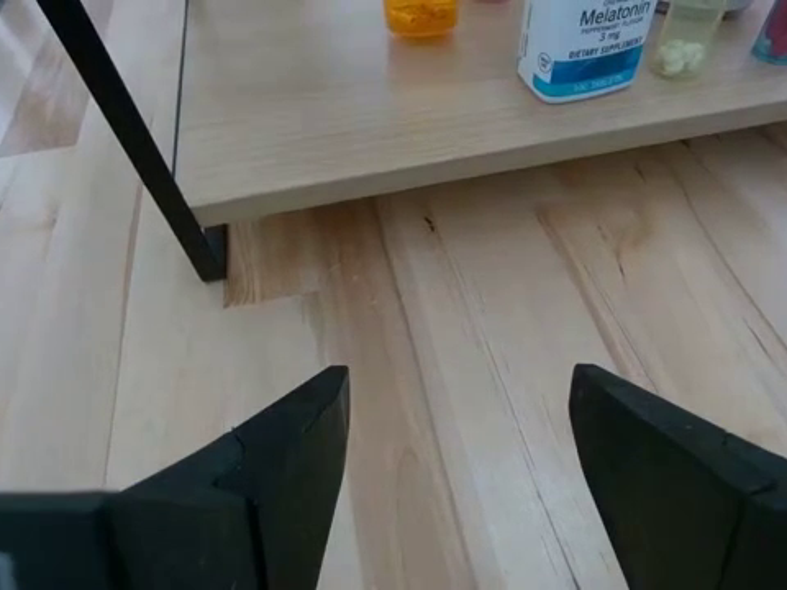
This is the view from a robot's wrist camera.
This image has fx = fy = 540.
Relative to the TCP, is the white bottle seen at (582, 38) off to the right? yep
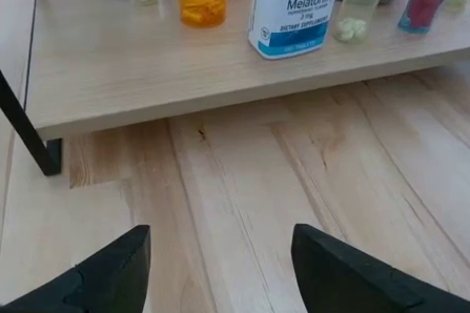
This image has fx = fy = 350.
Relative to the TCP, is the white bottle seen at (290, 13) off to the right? yep
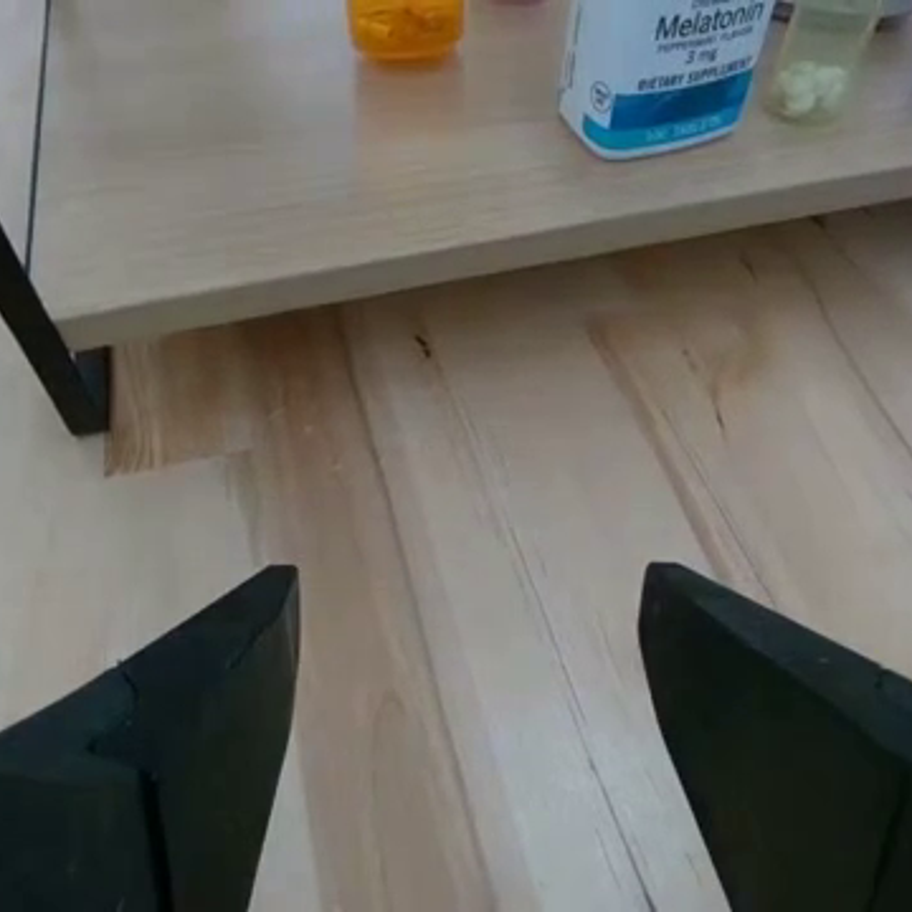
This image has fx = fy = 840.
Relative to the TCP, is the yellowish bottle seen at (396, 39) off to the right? nope
